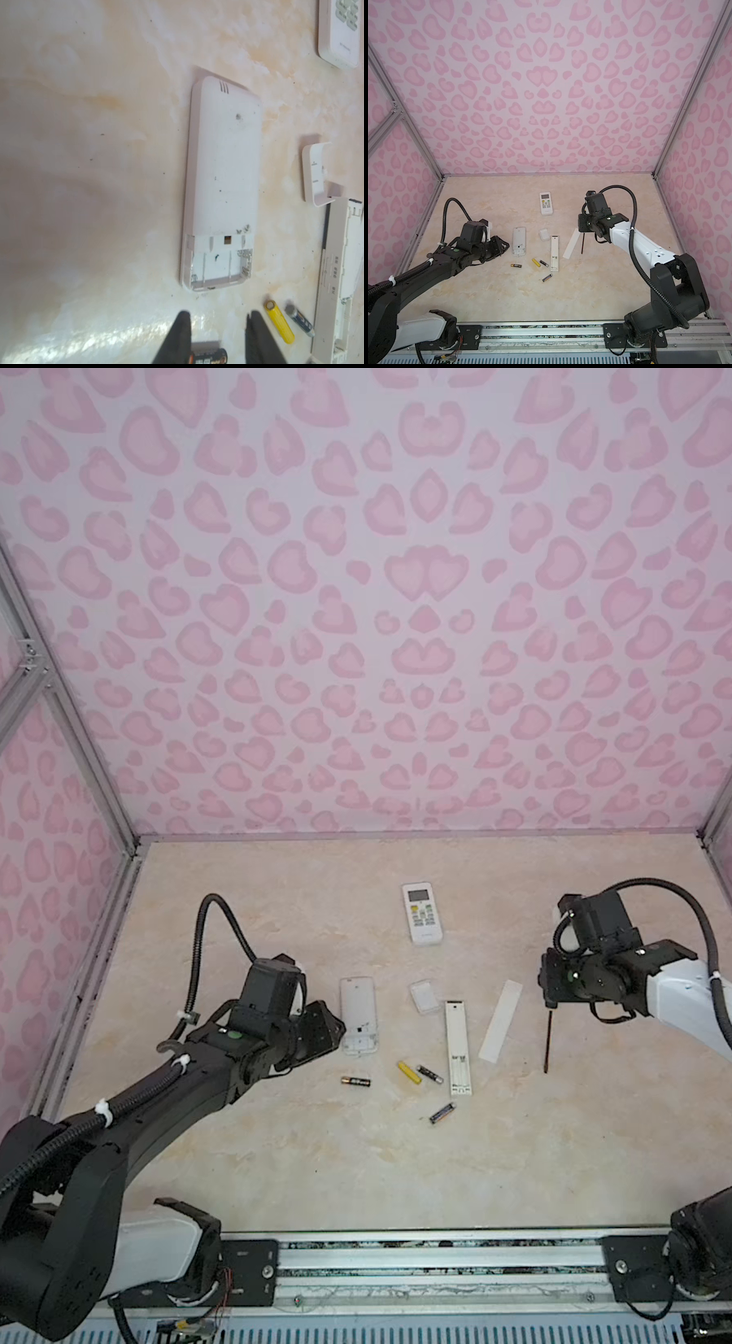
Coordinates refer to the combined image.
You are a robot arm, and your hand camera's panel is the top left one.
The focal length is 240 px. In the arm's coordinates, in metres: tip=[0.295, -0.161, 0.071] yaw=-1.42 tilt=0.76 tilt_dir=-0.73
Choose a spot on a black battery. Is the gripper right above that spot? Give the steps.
Black battery: at (207, 360)
Going straight down, the gripper lands at: (152, 277)
Error right in the image ≈ 0.035 m
Error up in the image ≈ -0.057 m
Image right, in the arm's axes = (cos(yaw), sin(yaw)) = (cos(-1.42), sin(-1.42)) = (0.150, -0.989)
Image up, in the arm's axes = (-sin(yaw), cos(yaw)) = (0.989, 0.150)
Move = error right · image right + error up · image up = 0.035 · (0.150, -0.989) + (-0.057) · (0.989, 0.150) = (-0.051, -0.043) m
Goal = tip + move = (0.295, -0.161) + (-0.051, -0.043) = (0.244, -0.204) m
Length of the move = √((-0.051)² + (-0.043)²) = 0.067 m
Lined up (within 0.02 m)? 0.067 ≥ 0.02, so no
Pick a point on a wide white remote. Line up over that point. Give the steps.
Wide white remote: at (222, 181)
Going straight down, the gripper lands at: (152, 277)
Error right in the image ≈ 0.038 m
Error up in the image ≈ 0.054 m
Image right, in the arm's axes = (cos(yaw), sin(yaw)) = (cos(-1.42), sin(-1.42)) = (0.150, -0.989)
Image up, in the arm's axes = (-sin(yaw), cos(yaw)) = (0.989, 0.150)
Move = error right · image right + error up · image up = 0.038 · (0.150, -0.989) + 0.054 · (0.989, 0.150) = (0.059, -0.029) m
Goal = tip + move = (0.295, -0.161) + (0.059, -0.029) = (0.354, -0.190) m
Length of the move = √(0.059² + (-0.029)²) = 0.066 m
Lined up to begin with (within 0.02 m)? 0.066 ≥ 0.02, so no
